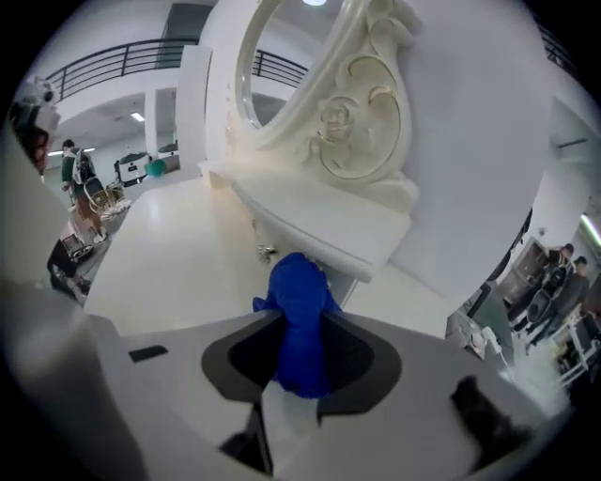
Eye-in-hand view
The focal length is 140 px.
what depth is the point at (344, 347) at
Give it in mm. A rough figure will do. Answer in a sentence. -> The distance from the camera to the point at (344, 347) is 69 mm.
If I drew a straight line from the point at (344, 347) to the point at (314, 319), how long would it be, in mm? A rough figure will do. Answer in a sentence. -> distance from the point at (344, 347) to the point at (314, 319) is roughly 28 mm
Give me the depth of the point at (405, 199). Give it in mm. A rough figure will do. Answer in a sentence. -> Judging by eye, the point at (405, 199) is 150 mm from the camera.
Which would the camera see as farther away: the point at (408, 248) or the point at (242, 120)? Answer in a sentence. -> In this photo, of the point at (408, 248) and the point at (242, 120), the more distant one is the point at (242, 120).
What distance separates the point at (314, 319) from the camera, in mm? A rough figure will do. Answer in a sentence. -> The distance from the camera to the point at (314, 319) is 91 mm.
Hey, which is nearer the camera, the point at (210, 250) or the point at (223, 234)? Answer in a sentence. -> Measured from the camera, the closer of the point at (210, 250) and the point at (223, 234) is the point at (210, 250).
